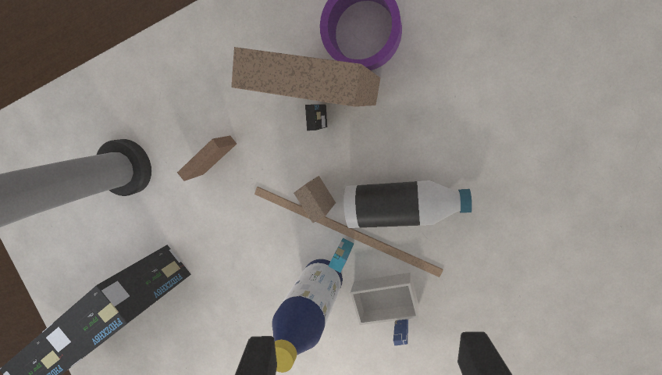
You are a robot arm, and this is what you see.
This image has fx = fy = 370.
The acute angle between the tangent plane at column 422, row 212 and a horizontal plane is 8°.
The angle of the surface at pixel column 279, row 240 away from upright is 90°.
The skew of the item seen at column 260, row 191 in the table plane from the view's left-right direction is 21°.
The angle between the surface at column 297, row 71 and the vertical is 90°.
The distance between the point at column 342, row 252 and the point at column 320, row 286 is 5.3 centimeters.
